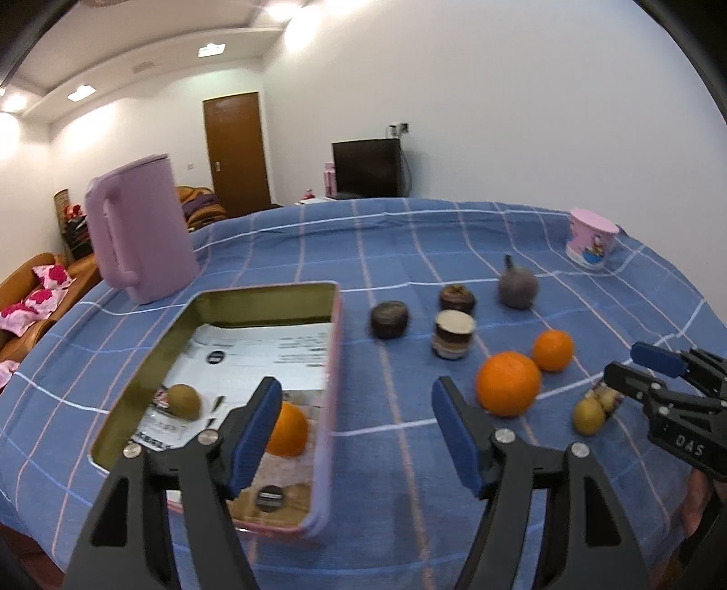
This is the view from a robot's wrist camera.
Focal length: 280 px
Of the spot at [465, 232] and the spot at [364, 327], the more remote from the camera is the spot at [465, 232].
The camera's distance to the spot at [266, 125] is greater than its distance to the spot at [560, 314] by 324 cm.
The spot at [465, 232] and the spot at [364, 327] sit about 28 cm from each other.
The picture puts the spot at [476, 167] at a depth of 119 cm.
